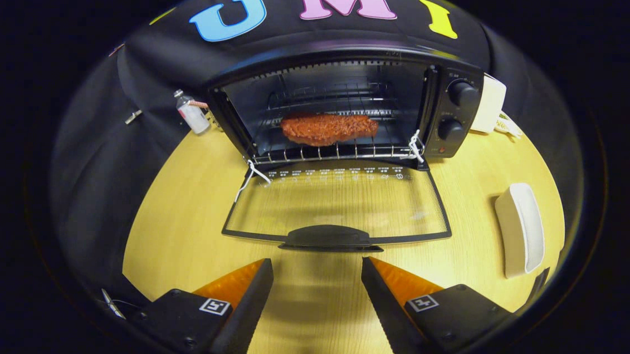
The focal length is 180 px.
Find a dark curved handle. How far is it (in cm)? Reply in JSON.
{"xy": [331, 239], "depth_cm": 21.0}
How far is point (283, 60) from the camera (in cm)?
13.1
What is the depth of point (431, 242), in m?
0.189
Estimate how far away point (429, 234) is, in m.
0.193
